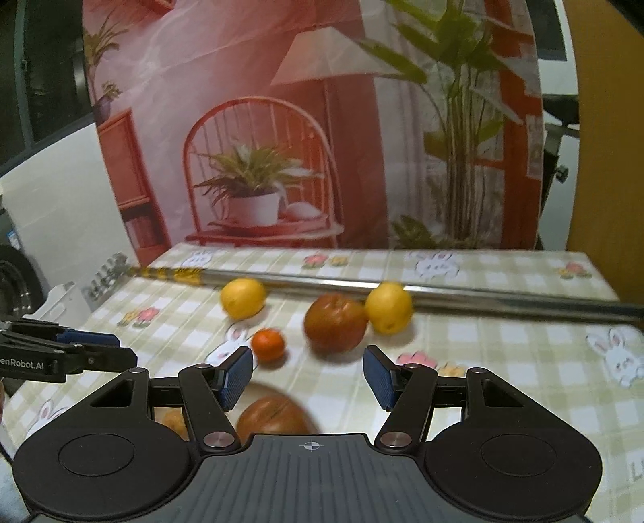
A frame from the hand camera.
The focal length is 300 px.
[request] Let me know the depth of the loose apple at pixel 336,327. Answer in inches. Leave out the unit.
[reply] 12.1
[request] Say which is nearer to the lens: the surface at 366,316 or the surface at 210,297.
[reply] surface at 366,316
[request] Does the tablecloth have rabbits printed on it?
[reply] Yes, there are white rabbits printed on the tablecloth.
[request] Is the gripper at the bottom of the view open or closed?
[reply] Open
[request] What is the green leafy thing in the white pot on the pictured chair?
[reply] A potted plant
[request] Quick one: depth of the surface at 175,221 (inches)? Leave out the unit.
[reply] 33.3
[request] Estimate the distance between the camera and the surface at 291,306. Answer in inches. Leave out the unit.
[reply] 16.5
